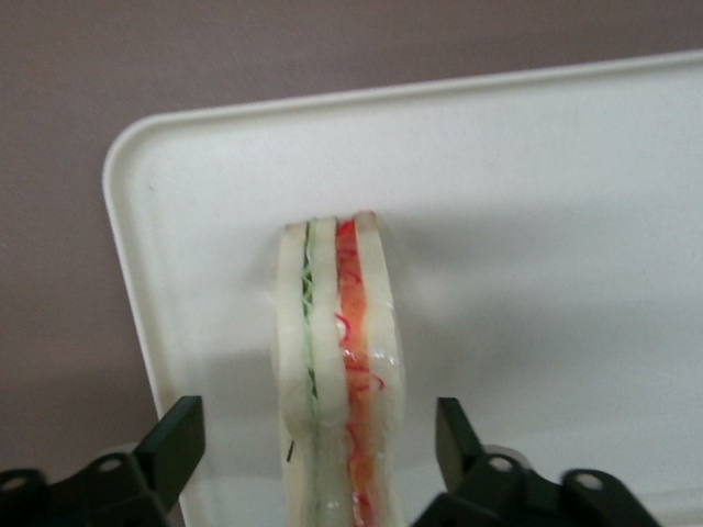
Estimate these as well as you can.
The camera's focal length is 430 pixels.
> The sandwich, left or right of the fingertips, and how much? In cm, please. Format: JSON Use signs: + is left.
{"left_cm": -0.5}
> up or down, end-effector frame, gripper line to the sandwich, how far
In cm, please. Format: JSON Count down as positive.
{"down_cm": -2.1}
